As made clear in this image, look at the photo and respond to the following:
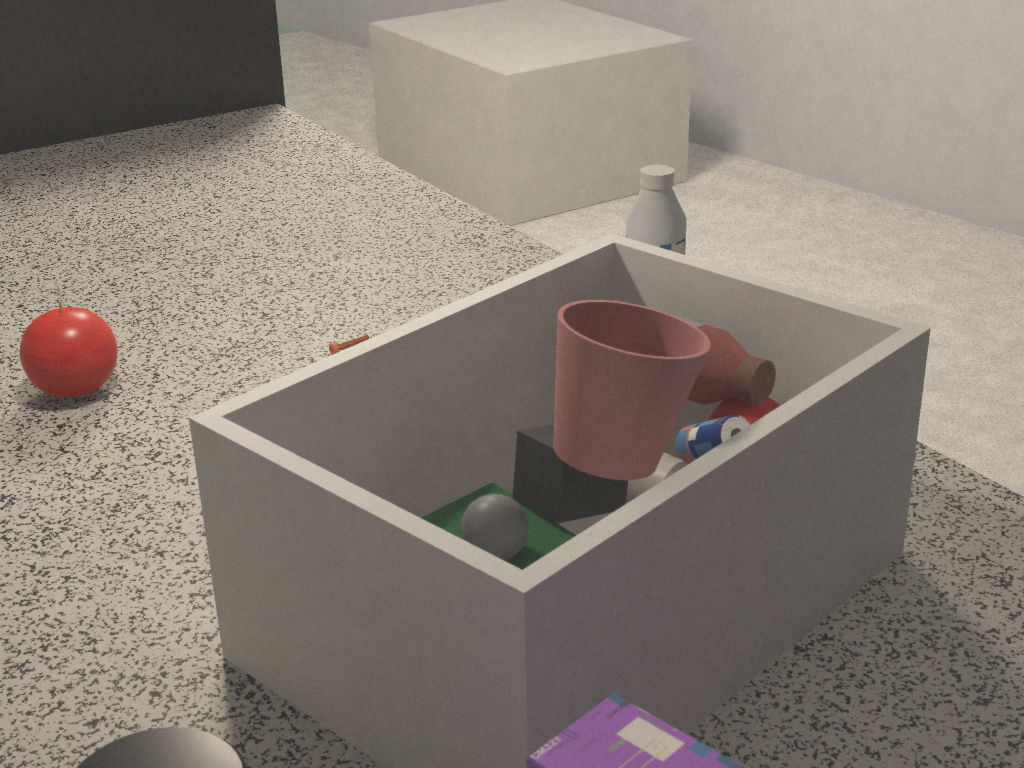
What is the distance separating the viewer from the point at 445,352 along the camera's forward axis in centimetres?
93.5

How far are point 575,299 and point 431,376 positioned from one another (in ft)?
0.478

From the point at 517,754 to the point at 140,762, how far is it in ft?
0.623

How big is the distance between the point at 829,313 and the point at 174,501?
1.622ft

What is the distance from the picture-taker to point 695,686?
80.1 centimetres

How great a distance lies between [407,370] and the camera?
91.3 cm

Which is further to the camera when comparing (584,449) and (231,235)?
(231,235)

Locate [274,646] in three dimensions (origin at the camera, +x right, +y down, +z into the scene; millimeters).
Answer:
(-140, 155, 833)

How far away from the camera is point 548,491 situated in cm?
86.4

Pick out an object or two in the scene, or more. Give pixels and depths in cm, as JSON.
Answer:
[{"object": "ball", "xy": [495, 525], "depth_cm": 81.6}, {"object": "cup", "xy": [621, 388], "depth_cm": 79.0}]

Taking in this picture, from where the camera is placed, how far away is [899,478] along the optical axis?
3.043ft

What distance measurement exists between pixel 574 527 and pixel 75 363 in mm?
453

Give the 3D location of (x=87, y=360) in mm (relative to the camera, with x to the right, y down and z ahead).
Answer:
(-352, -19, 1172)

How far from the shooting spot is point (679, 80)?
3.725 metres

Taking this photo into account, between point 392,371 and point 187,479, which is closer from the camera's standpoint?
point 392,371

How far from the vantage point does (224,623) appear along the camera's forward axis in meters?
0.867

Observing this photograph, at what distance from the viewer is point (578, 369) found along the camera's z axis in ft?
2.621

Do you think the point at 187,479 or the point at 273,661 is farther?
the point at 187,479
